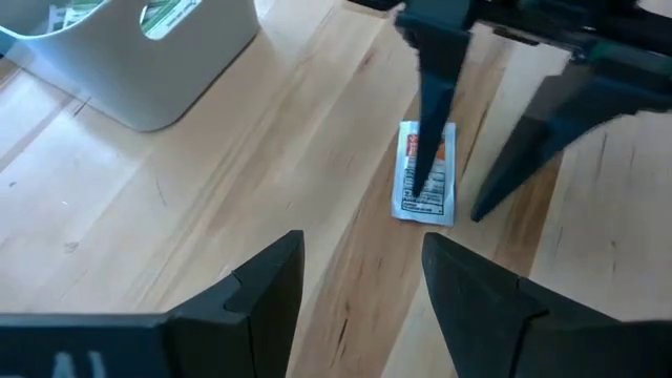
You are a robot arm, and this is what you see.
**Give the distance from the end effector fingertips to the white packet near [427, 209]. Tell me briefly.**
The white packet near [427, 209] is located 0.078 m from the end effector's fingertips.

